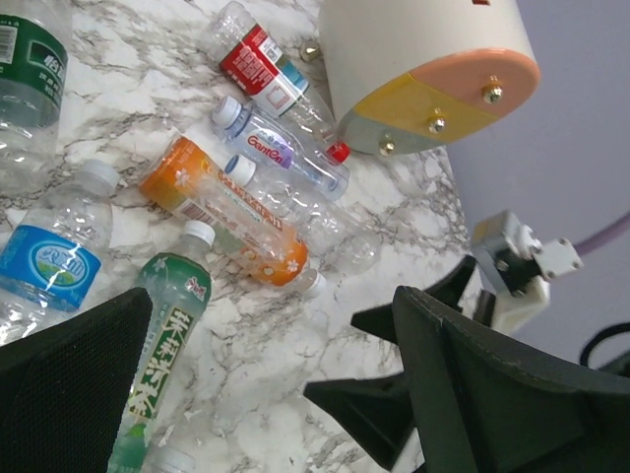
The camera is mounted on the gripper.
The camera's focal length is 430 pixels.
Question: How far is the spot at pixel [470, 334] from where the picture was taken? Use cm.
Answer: About 10.0 cm.

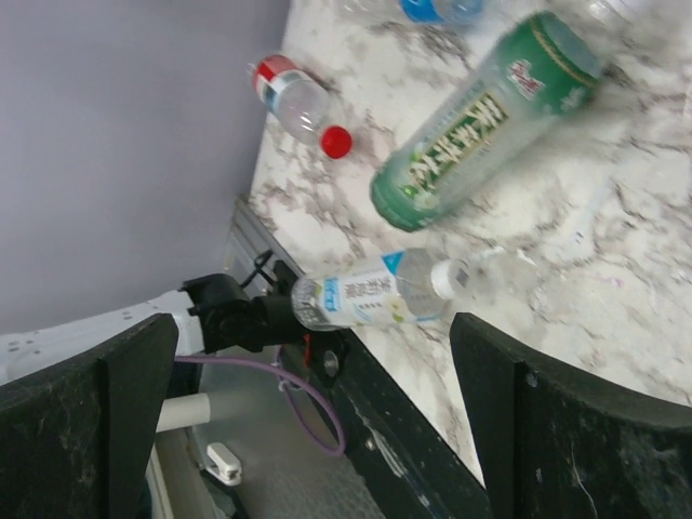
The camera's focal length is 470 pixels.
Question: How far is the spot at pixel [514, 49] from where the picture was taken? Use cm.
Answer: About 27.5 cm.

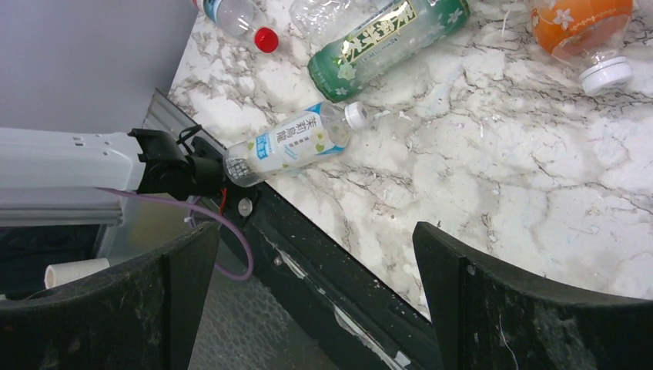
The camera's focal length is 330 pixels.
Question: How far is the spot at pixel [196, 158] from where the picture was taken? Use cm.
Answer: About 51.0 cm.

